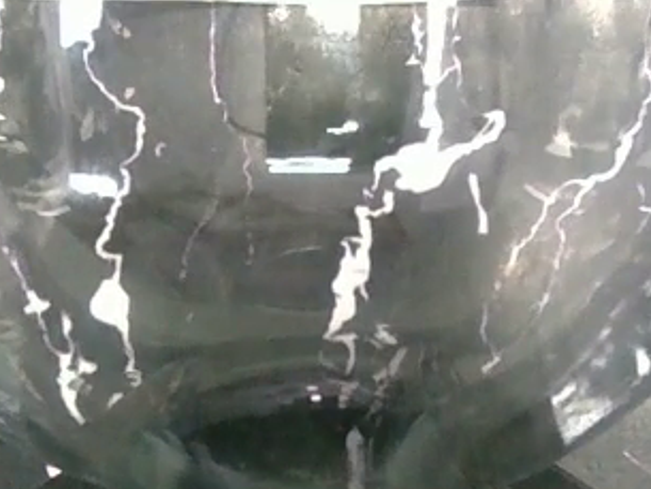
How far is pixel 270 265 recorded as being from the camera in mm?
145

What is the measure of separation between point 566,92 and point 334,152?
3.6cm

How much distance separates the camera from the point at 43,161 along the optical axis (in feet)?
0.486

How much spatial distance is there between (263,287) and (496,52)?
5.0cm

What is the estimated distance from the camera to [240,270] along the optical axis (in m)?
0.146

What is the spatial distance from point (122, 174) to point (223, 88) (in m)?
0.021

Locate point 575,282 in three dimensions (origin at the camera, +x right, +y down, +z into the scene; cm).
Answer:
(4.0, 0.6, 14.6)

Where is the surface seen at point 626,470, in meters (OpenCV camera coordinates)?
(0.050, 0.038, 0.150)

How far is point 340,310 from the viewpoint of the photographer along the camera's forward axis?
5.64 inches

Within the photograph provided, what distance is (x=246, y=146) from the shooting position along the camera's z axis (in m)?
0.143

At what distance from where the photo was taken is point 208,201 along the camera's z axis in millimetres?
146

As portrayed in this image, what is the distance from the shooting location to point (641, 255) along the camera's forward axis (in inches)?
5.71

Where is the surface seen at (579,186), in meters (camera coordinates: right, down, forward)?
(0.040, -0.009, 0.143)

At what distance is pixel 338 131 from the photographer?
0.142 m

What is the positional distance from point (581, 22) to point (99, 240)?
81 mm

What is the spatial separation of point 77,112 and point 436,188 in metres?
0.056

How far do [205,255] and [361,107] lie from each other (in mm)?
33

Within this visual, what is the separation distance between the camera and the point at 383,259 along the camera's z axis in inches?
5.63
